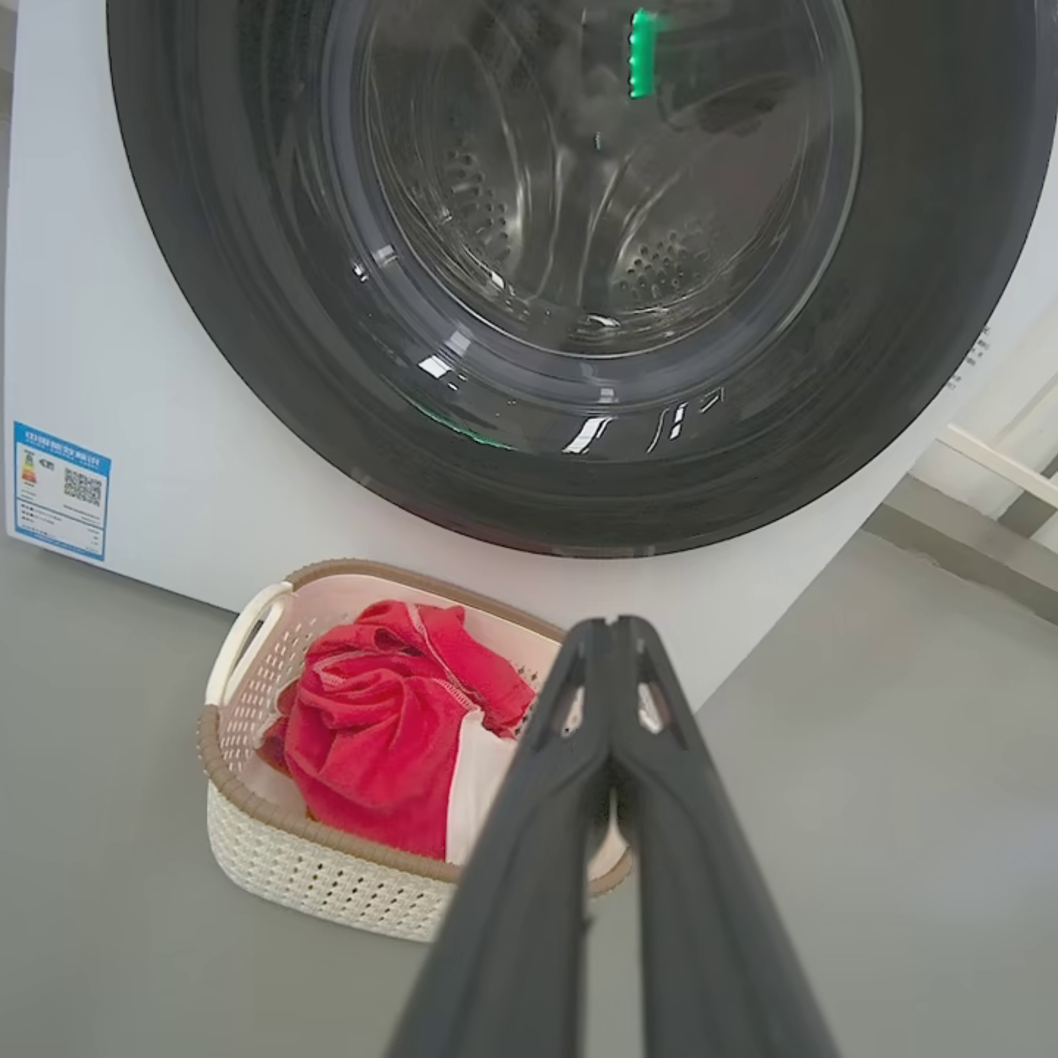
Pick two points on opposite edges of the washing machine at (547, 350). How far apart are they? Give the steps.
True size: about 65.4 cm
Opposite edges: (6, 350), (1005, 350)
Size in pixels = 1005 - 6 = 999 px
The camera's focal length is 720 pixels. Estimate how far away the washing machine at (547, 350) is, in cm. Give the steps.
Distance = focal length * true size / size in pixels = 720 * 65.4 / 999 = 47.1 cm
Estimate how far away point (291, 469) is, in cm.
52.2
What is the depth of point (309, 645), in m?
0.530
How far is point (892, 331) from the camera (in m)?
0.443
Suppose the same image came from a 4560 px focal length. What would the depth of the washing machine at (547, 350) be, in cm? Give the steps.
Distance = focal length * true size / size in pixels = 4560 * 65.4 / 999 = 298.5 cm
